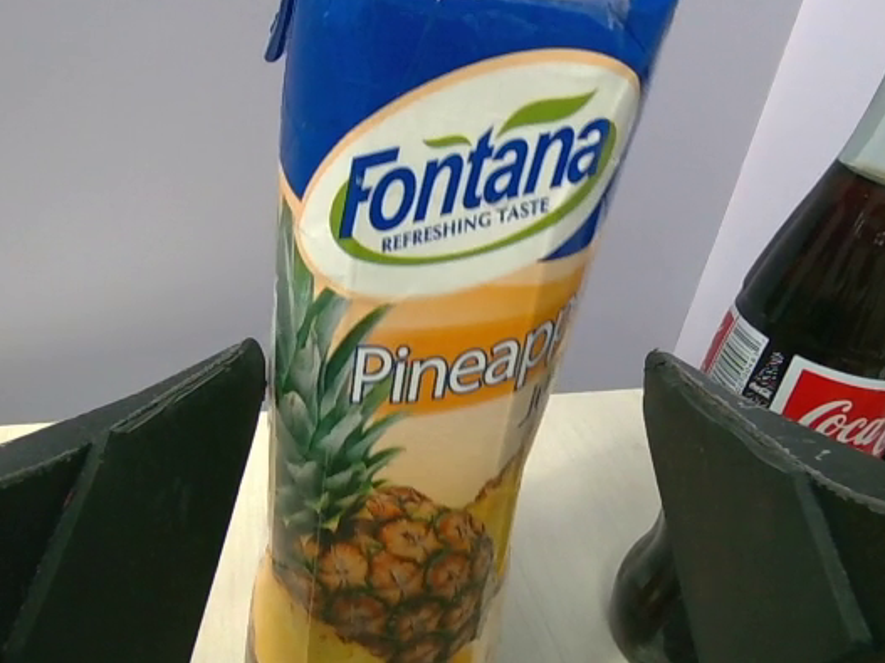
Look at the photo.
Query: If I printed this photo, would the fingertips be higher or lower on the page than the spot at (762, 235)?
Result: lower
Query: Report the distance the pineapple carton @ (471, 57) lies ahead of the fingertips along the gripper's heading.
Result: roughly 1.1 cm
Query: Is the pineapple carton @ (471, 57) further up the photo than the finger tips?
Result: yes
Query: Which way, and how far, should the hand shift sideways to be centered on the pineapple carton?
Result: right by 0.5 cm
